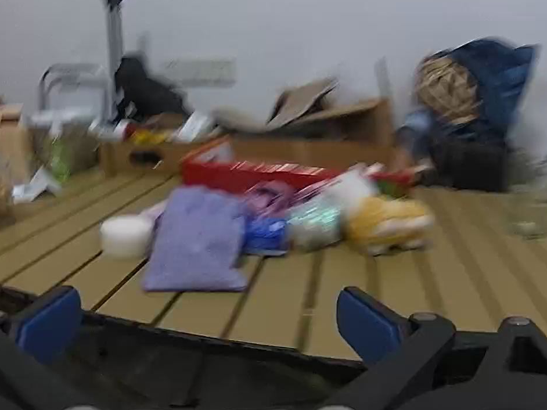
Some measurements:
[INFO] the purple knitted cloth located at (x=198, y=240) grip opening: 9cm
